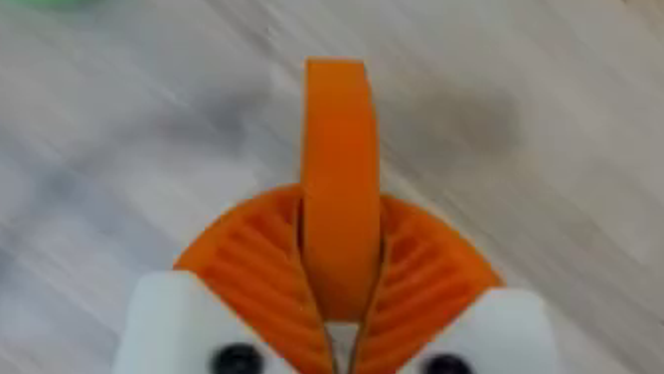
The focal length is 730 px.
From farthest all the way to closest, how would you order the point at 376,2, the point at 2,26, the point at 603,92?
the point at 603,92 > the point at 376,2 > the point at 2,26

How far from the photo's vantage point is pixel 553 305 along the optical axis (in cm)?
38.7

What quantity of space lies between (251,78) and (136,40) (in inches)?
2.17

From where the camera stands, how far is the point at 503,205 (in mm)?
375

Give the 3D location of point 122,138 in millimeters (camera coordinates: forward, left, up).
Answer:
(337, 97, 23)

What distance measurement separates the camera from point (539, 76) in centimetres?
37.0

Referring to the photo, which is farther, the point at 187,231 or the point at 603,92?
the point at 603,92

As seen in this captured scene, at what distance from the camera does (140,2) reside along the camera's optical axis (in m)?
0.329

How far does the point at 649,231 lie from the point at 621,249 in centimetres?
1.8

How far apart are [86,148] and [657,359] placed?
320 millimetres

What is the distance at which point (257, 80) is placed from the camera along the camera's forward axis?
344mm

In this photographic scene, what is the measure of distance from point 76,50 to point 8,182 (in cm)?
6.7

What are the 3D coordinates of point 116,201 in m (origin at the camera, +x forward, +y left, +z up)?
(0.340, 0.101, -0.007)

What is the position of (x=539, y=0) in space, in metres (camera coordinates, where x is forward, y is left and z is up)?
(0.364, -0.104, 0.093)

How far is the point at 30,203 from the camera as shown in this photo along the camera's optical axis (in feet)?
1.093

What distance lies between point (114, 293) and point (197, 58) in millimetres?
118

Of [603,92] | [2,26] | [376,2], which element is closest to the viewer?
[2,26]

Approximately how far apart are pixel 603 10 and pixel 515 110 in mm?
68

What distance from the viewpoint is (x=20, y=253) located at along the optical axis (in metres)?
0.336

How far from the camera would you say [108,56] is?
33.0 cm

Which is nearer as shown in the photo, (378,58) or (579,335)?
(378,58)

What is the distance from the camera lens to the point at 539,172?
377 mm
